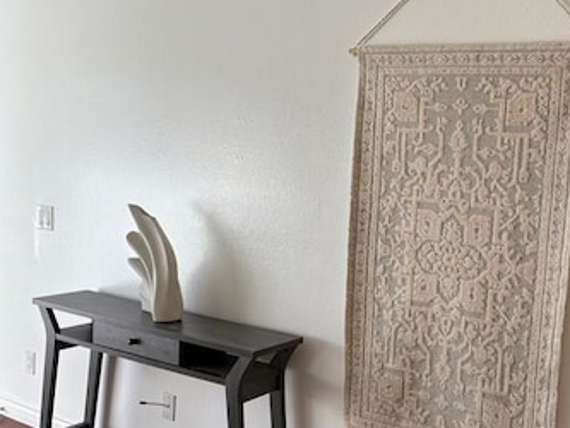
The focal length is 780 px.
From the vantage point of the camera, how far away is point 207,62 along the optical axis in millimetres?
3109

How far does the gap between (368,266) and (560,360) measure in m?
0.69

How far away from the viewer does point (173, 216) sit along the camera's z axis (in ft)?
10.7

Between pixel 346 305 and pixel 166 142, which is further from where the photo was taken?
pixel 166 142

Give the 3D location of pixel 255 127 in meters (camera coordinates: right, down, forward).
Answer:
(-0.11, -0.32, 2.98)

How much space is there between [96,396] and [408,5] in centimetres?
214

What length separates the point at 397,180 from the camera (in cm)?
260

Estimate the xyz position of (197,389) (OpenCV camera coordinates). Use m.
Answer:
(-0.36, 0.72, 3.18)

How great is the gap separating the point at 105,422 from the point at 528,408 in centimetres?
201

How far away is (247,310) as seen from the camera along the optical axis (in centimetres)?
304

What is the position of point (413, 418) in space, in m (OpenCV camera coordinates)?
(0.43, 0.68, 2.59)

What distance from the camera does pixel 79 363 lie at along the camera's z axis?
3655 millimetres

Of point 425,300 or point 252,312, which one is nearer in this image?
point 425,300

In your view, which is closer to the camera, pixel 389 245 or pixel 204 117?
pixel 389 245

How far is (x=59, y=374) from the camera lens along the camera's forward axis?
148 inches

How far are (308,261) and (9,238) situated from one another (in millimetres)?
1821

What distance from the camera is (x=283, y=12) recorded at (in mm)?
2888

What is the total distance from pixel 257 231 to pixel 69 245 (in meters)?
1.13

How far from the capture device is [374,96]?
263cm

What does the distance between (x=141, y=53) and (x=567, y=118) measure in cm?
180

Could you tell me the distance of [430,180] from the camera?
2.53m
